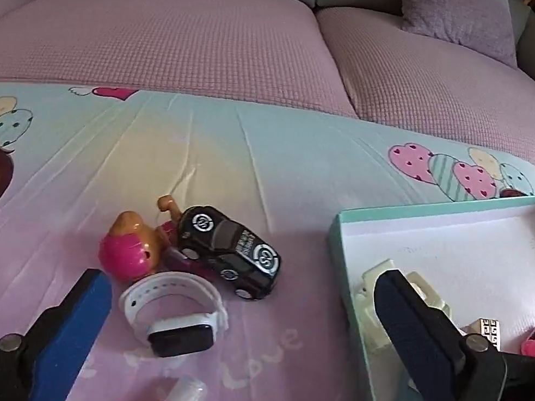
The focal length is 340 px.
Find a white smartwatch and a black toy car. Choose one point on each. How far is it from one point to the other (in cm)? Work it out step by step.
White smartwatch: pixel (192, 332), depth ≈ 16.4 cm
Black toy car: pixel (213, 239), depth ≈ 19.1 cm
Gap in the image plane ≈ 4.8 cm
Depth gap = 19.1 - 16.4 = 2.7 cm
Distance = √(gap in the image plane² + depth gap²) = √(4.8² + 2.7²) = 5.5 cm
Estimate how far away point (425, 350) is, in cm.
7.2
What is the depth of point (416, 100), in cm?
43.8
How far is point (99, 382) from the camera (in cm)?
15.8
